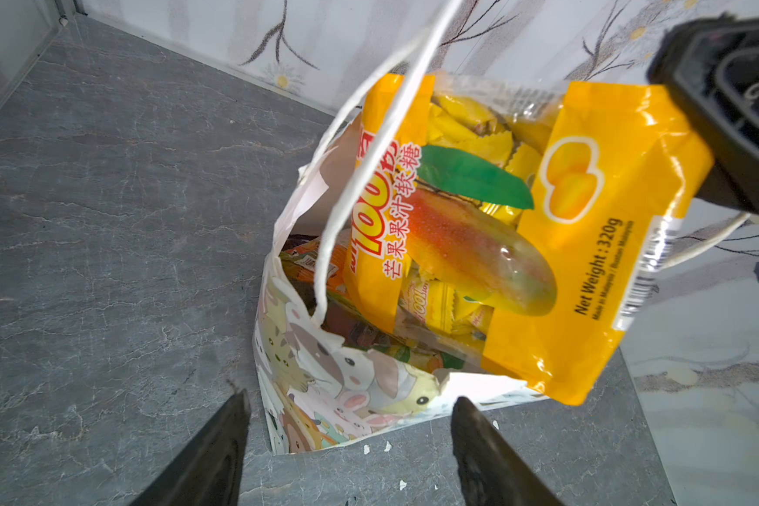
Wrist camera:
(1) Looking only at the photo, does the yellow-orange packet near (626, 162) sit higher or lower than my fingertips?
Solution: The yellow-orange packet near (626, 162) is higher in the photo.
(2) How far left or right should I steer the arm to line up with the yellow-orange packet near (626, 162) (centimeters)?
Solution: About 10.5 cm right, I think.
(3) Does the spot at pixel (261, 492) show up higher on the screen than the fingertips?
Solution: No.
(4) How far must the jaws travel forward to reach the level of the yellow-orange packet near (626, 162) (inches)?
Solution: 1.9 in.
